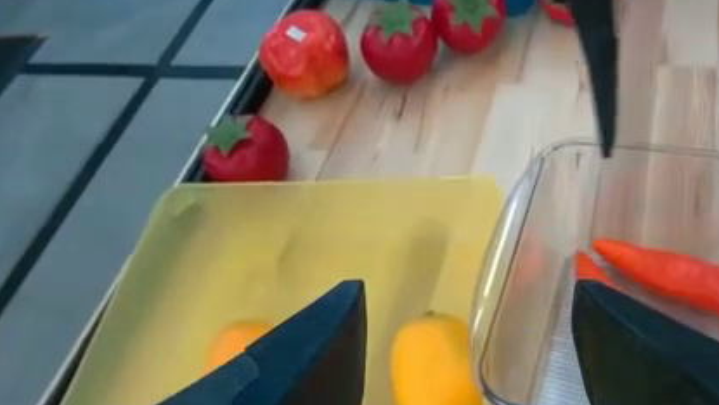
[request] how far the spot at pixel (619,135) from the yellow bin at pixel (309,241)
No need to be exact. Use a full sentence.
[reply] The straight-line distance between the spot at pixel (619,135) and the yellow bin at pixel (309,241) is 25 cm.
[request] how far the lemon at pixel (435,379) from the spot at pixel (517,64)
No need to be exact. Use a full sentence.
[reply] The straight-line distance between the lemon at pixel (435,379) and the spot at pixel (517,64) is 31 cm.
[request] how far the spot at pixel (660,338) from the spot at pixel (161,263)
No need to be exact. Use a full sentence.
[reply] The straight-line distance between the spot at pixel (660,338) and the spot at pixel (161,263) is 41 cm.
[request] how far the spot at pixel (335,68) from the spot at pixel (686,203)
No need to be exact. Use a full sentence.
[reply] The straight-line distance between the spot at pixel (335,68) and the spot at pixel (686,203) is 32 cm.
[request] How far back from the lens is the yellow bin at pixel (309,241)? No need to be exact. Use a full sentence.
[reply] From the viewpoint of this photo, the yellow bin at pixel (309,241) is 45 cm away.
